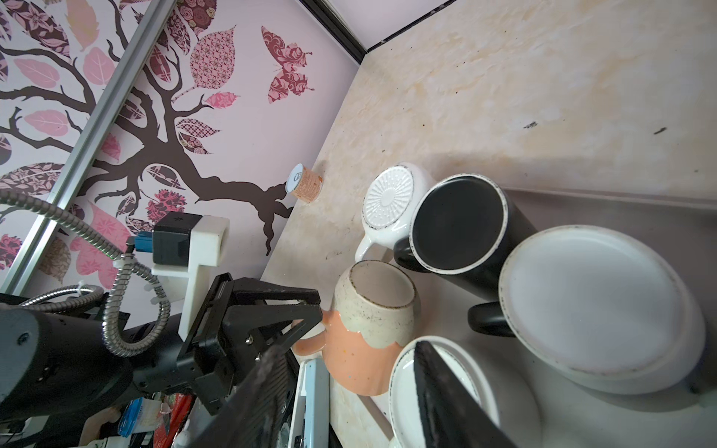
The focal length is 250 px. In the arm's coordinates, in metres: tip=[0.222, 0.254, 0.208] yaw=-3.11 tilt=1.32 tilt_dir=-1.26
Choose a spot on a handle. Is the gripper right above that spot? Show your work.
Handle: pixel (486, 318)
Spot straight below the gripper: (489, 392)
Gap right in the image ~ 0.011 m
Gap up in the image ~ 0.042 m
Image right, in the arm's axes = (cos(yaw), sin(yaw)) = (cos(-3.11), sin(-3.11)) = (-1.000, -0.032)
Image up, in the arm's axes = (-sin(yaw), cos(yaw)) = (0.032, -1.000)
Move = gap right * image right + gap up * image up = 0.011 * (-1.000, -0.032) + 0.042 * (0.032, -1.000) = (-0.010, -0.042) m
Goal = tip + move = (0.222, 0.254) + (-0.010, -0.042) = (0.212, 0.212) m
Length of the move = sqrt((-0.010)**2 + (-0.042)**2) = 0.043 m
Lined up (within 0.02 m)? 0.043 >= 0.02, so no
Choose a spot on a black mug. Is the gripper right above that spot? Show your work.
Black mug: pixel (469, 226)
Spot straight below the gripper: (489, 392)
Gap right in the image ~ 0.033 m (measured parallel to the ground, though from here the point appears left of the landing spot)
Gap up in the image ~ 0.090 m
Image right, in the arm's axes = (cos(yaw), sin(yaw)) = (cos(-3.11), sin(-3.11)) = (-1.000, -0.032)
Image up, in the arm's axes = (-sin(yaw), cos(yaw)) = (0.032, -1.000)
Move = gap right * image right + gap up * image up = 0.033 * (-1.000, -0.032) + 0.090 * (0.032, -1.000) = (-0.030, -0.091) m
Goal = tip + move = (0.222, 0.254) + (-0.030, -0.091) = (0.192, 0.163) m
Length of the move = sqrt((-0.030)**2 + (-0.091)**2) = 0.096 m
Lined up (within 0.02 m)? 0.096 >= 0.02, so no
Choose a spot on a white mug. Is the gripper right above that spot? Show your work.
White mug: pixel (399, 187)
Spot straight below the gripper: (489, 392)
Gap right in the image ~ -0.020 m
Gap up in the image ~ 0.174 m
Image right, in the arm's axes = (cos(yaw), sin(yaw)) = (cos(-3.11), sin(-3.11)) = (-1.000, -0.032)
Image up, in the arm's axes = (-sin(yaw), cos(yaw)) = (0.032, -1.000)
Move = gap right * image right + gap up * image up = -0.020 * (-1.000, -0.032) + 0.174 * (0.032, -1.000) = (0.026, -0.173) m
Goal = tip + move = (0.222, 0.254) + (0.026, -0.173) = (0.248, 0.081) m
Length of the move = sqrt(0.026**2 + (-0.173)**2) = 0.175 m
Lined up (within 0.02 m)? 0.175 >= 0.02, so no
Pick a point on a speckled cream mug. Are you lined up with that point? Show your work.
Speckled cream mug: pixel (369, 321)
Spot straight below the gripper: (489, 392)
Gap right in the image ~ -0.069 m
Gap up in the image ~ 0.052 m
Image right, in the arm's axes = (cos(yaw), sin(yaw)) = (cos(-3.11), sin(-3.11)) = (-1.000, -0.032)
Image up, in the arm's axes = (-sin(yaw), cos(yaw)) = (0.032, -1.000)
Move = gap right * image right + gap up * image up = -0.069 * (-1.000, -0.032) + 0.052 * (0.032, -1.000) = (0.071, -0.050) m
Goal = tip + move = (0.222, 0.254) + (0.071, -0.050) = (0.293, 0.204) m
Length of the move = sqrt(0.071**2 + (-0.050)**2) = 0.087 m
Lined up (within 0.02 m)? 0.087 >= 0.02, so no
